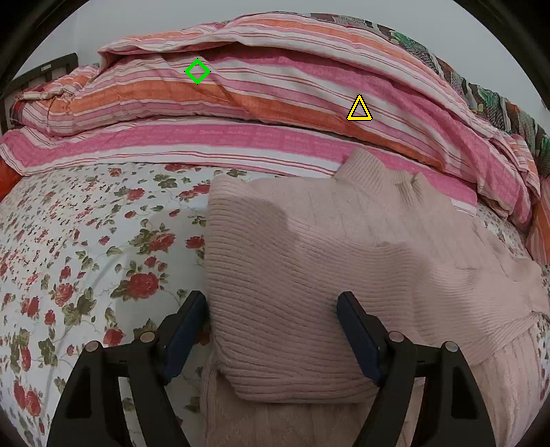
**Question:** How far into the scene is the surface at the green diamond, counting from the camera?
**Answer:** 8.3 inches.

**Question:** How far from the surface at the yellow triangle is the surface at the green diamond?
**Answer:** 9.0 inches.

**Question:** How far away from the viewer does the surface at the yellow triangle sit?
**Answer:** 9.0 inches.

